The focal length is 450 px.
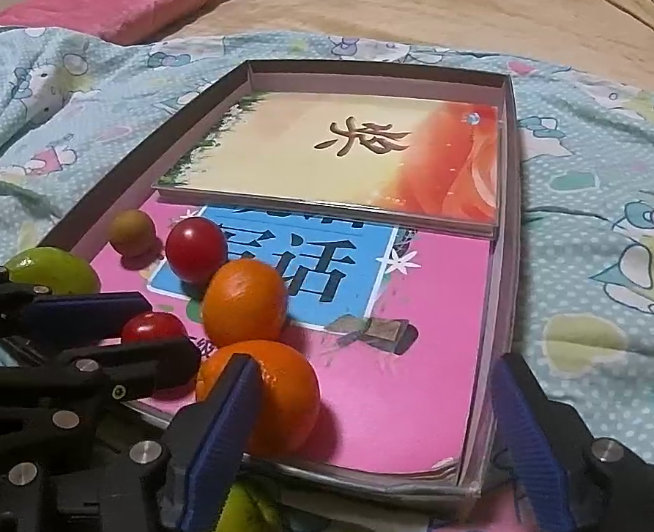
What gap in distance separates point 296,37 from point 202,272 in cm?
34.3

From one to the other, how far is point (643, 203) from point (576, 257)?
7.0cm

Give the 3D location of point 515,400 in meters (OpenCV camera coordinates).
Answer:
(0.041, 0.031, 0.091)

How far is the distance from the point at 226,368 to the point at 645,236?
0.682 feet

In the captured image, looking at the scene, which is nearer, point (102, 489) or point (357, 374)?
point (102, 489)

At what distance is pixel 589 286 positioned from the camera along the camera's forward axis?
17.7 cm

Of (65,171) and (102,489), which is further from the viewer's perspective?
(65,171)

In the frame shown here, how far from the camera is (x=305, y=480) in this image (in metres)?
0.118

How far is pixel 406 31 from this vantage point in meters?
0.492

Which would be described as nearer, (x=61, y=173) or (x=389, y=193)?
(x=389, y=193)

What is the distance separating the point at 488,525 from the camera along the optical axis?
11.3cm

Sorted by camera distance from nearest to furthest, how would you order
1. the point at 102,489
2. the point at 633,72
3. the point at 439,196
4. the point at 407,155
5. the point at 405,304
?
the point at 102,489 < the point at 405,304 < the point at 439,196 < the point at 407,155 < the point at 633,72

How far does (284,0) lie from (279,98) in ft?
1.481

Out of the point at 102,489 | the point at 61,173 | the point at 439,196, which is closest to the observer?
the point at 102,489

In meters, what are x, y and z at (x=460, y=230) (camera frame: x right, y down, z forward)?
(0.066, -0.018, 0.217)

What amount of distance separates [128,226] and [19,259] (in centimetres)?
6.3

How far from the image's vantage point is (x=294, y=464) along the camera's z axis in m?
0.122

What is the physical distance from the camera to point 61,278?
178mm

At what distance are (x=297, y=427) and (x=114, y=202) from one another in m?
0.194

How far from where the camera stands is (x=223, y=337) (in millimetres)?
160

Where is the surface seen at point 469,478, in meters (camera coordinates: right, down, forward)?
(0.037, 0.059, 0.109)

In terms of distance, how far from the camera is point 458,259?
206 millimetres

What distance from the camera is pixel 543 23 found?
0.535m
